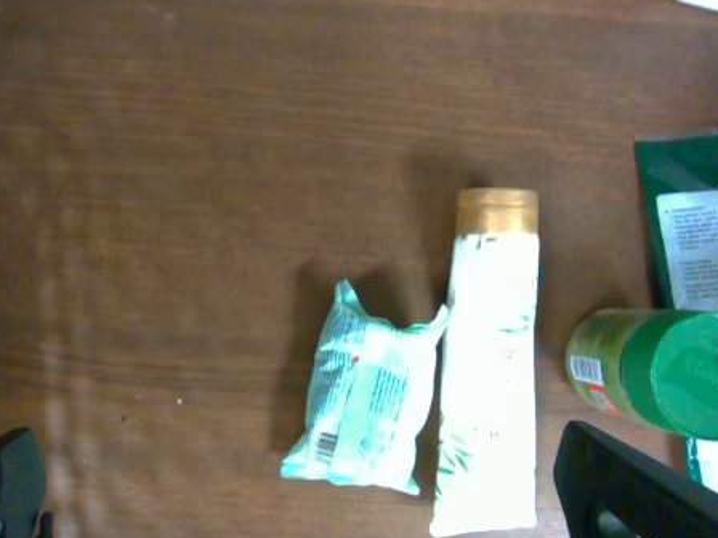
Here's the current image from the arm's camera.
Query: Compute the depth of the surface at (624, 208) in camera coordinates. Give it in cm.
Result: 37.8 cm
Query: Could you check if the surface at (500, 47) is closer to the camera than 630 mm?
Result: yes
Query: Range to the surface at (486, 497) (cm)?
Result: 32.2 cm
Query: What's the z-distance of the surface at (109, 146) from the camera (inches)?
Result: 12.9 in
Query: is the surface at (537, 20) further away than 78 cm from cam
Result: no
